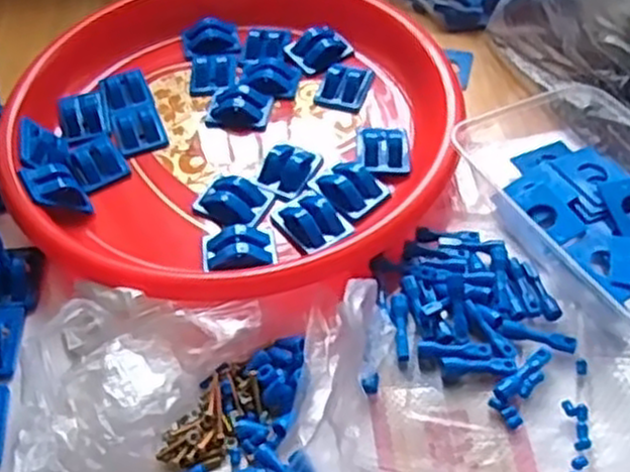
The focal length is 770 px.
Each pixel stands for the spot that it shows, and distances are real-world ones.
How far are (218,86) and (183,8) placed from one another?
86mm

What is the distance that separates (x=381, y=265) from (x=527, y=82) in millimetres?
208

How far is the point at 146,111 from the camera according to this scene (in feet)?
1.740

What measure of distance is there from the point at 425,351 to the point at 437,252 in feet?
0.213

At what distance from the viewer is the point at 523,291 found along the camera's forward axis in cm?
43.3

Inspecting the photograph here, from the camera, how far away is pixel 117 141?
0.525m

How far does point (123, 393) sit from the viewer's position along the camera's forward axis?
366 mm

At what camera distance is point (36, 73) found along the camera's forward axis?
0.529 metres

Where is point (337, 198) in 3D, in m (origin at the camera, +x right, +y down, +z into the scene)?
(0.014, -0.024, 0.482)

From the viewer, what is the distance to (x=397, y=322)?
418mm

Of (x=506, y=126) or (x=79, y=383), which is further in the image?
(x=506, y=126)

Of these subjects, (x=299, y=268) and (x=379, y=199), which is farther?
(x=379, y=199)

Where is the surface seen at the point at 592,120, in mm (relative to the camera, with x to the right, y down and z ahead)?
(176, -74, 506)

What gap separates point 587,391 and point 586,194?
127 mm

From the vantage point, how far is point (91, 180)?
0.498 m

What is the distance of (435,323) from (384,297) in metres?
0.031

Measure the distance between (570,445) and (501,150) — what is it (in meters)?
0.205

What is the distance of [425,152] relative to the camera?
498 millimetres

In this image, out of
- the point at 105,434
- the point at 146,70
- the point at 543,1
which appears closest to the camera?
the point at 105,434

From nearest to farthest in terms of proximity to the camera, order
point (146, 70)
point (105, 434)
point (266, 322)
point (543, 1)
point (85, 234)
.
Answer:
1. point (105, 434)
2. point (266, 322)
3. point (85, 234)
4. point (543, 1)
5. point (146, 70)

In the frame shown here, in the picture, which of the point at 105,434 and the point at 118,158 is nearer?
the point at 105,434

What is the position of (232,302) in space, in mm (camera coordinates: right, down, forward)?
(-44, 35, 410)

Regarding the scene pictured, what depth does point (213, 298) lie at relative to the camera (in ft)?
1.347
